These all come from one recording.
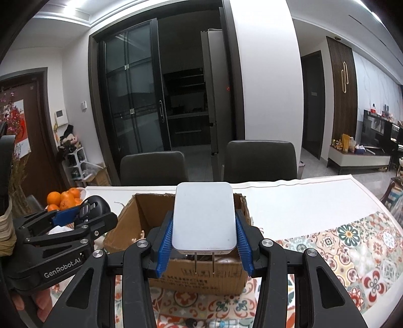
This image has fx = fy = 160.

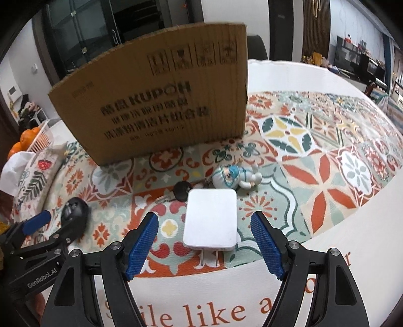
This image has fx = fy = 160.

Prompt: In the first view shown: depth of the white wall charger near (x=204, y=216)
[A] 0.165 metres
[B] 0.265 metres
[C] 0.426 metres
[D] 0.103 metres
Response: D

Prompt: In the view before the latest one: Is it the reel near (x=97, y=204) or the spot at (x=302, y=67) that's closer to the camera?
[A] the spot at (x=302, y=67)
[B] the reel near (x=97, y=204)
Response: B

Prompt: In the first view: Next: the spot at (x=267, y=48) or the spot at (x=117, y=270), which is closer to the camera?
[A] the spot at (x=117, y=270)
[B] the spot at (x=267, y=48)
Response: A

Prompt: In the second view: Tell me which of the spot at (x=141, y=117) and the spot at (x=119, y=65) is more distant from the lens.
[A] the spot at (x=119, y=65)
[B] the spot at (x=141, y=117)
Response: B

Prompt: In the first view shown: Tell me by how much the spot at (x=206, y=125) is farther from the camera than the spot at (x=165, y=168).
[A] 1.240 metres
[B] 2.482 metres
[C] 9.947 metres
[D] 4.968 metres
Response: B

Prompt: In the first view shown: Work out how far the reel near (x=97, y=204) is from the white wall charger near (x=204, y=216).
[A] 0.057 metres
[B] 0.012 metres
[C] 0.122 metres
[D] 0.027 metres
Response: C

